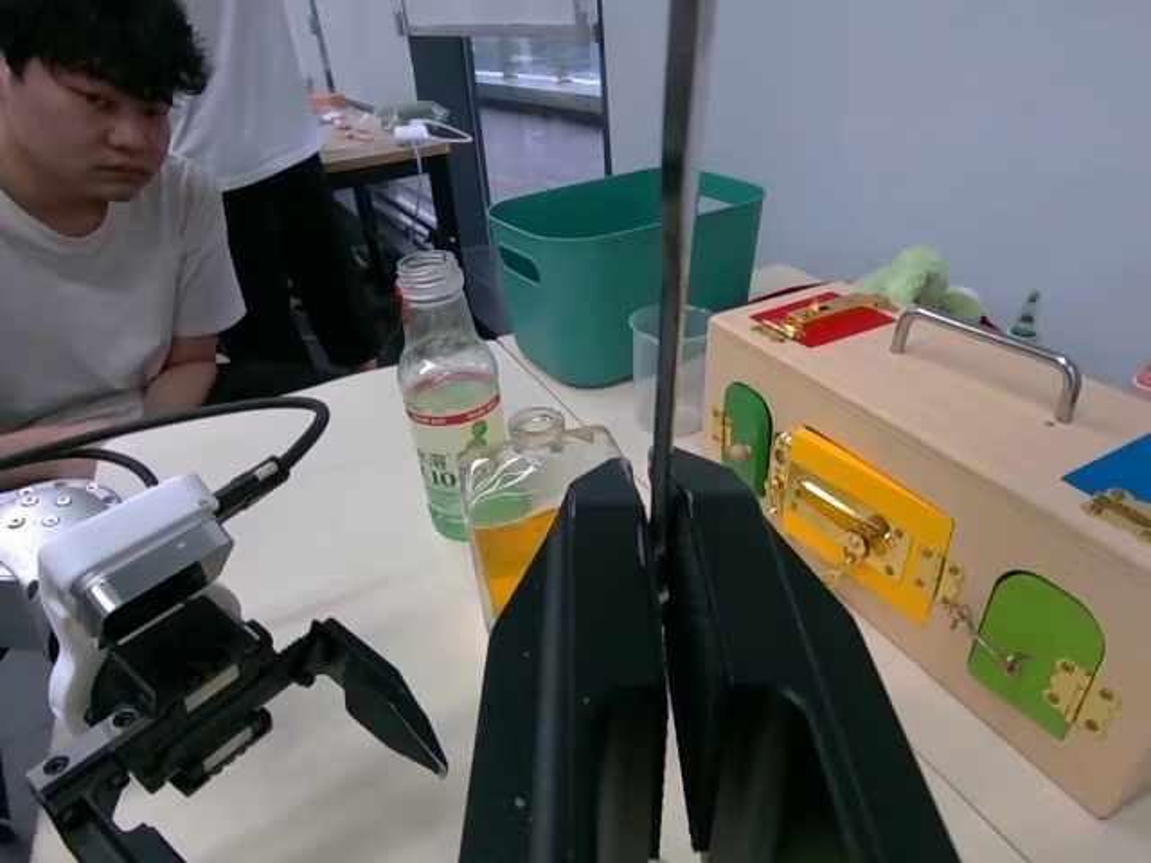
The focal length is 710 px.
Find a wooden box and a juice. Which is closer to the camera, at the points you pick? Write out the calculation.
Wooden box: pixel (964, 516), depth ≈ 32.4 cm
Juice: pixel (506, 549), depth ≈ 37.1 cm
Compare the depths: 32.4 < 37.1
Closer to the camera: wooden box
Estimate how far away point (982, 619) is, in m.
0.326
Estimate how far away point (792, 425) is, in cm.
42.6
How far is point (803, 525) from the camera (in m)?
0.427
